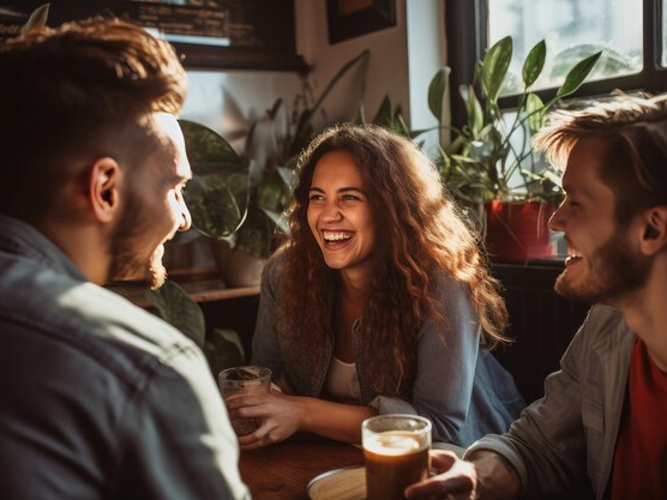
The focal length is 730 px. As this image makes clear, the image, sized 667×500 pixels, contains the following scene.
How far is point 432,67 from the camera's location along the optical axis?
3.03 metres

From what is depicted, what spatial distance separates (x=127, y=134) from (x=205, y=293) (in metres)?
1.84

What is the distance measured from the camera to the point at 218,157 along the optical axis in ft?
8.64

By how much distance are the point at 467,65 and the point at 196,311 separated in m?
1.48

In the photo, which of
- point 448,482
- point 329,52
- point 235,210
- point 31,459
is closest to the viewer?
point 31,459

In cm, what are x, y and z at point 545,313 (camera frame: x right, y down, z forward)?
(71, 21, 246)

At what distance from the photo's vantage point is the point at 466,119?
3.02m

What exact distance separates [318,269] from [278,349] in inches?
10.2

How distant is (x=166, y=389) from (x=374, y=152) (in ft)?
4.55

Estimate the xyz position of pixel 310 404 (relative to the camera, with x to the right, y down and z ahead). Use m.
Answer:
(-0.05, 0.35, 1.63)

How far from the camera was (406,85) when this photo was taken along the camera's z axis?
9.78ft

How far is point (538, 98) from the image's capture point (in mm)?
2517

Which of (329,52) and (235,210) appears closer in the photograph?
(235,210)

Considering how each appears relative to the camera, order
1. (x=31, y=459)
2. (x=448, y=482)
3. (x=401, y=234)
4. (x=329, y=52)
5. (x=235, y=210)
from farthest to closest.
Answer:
1. (x=329, y=52)
2. (x=235, y=210)
3. (x=401, y=234)
4. (x=448, y=482)
5. (x=31, y=459)

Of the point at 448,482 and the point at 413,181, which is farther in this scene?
the point at 413,181

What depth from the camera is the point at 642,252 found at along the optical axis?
1.20 metres

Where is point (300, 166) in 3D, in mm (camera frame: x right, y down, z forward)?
(-101, -258, 2243)

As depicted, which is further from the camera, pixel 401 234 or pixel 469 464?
pixel 401 234

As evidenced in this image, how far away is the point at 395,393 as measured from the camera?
1822mm

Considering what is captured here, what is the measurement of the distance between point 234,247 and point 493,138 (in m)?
1.03

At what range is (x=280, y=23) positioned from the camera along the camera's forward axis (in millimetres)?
3386

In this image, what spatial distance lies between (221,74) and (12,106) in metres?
2.39

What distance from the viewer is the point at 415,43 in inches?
117
